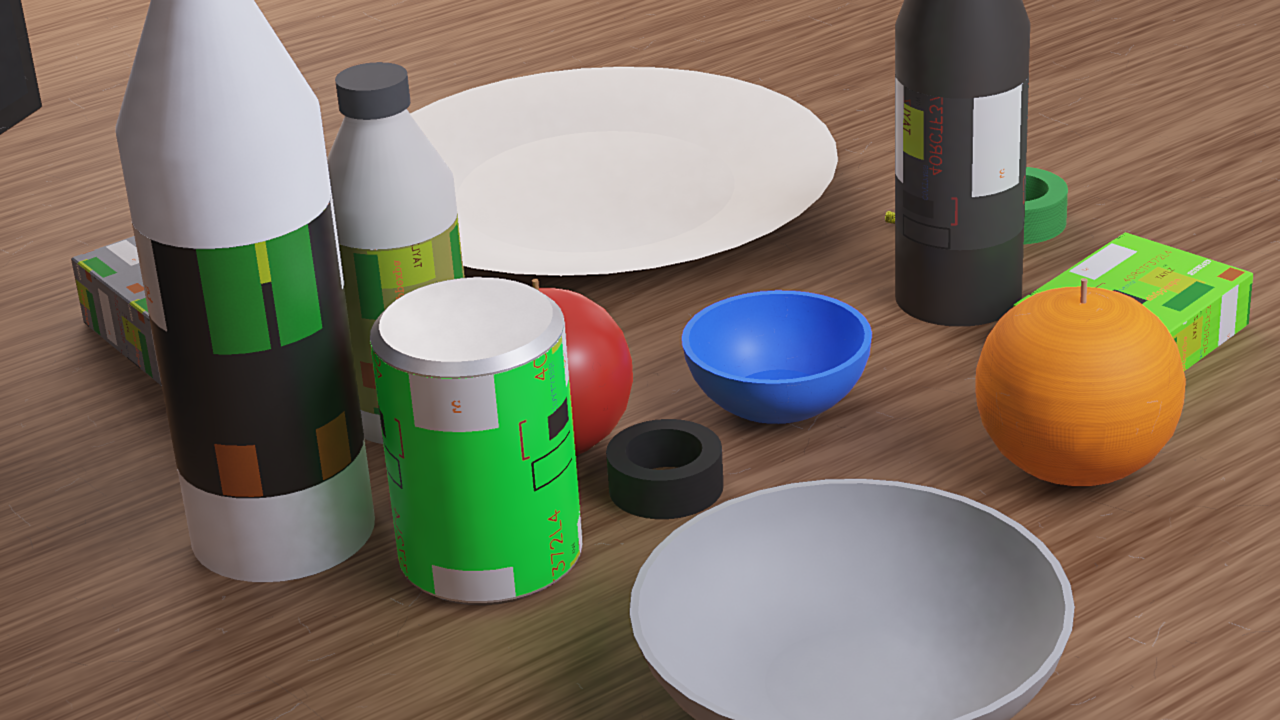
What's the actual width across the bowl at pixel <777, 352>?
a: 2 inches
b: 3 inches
b
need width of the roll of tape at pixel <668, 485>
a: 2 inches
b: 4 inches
a
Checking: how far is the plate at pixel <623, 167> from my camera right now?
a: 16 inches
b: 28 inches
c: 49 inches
c
